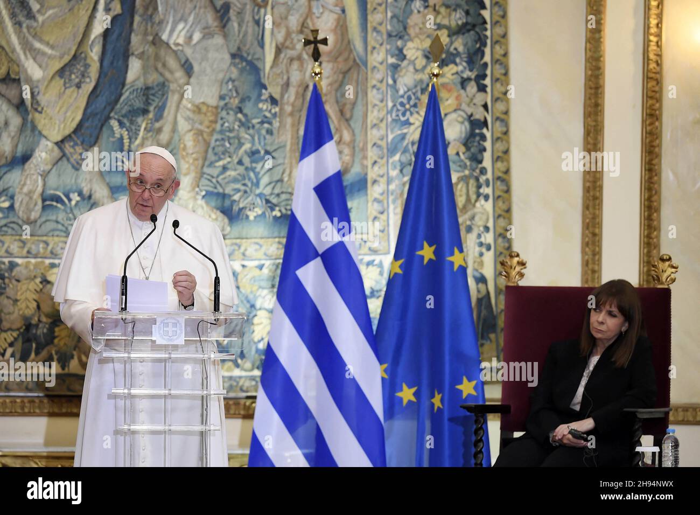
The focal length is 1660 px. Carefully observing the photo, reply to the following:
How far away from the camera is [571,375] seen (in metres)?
8.33

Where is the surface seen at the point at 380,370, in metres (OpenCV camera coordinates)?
(0.16, 0.58, 8.59)

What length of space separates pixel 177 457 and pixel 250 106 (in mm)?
3781

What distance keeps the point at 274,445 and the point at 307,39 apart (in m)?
2.33

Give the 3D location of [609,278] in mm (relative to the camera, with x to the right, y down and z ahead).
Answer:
(1618, 133, 10344)

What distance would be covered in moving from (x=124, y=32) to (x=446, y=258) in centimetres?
271

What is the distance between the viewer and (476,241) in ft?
33.9

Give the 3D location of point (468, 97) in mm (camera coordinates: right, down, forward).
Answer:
(748, -1005, 10437)

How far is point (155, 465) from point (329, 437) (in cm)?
167

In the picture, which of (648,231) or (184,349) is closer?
(184,349)

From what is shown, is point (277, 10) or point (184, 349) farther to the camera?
point (277, 10)

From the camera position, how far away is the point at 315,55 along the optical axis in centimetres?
914

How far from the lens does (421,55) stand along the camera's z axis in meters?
10.5

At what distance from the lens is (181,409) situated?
6.88 m

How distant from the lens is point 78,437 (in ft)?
23.8

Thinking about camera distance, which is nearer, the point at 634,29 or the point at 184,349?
the point at 184,349

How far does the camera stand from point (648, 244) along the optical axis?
1028 cm

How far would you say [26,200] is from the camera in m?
10.2

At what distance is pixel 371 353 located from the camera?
27.9 feet

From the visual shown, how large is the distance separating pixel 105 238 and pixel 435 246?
2301mm

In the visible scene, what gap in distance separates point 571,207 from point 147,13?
9.56 feet
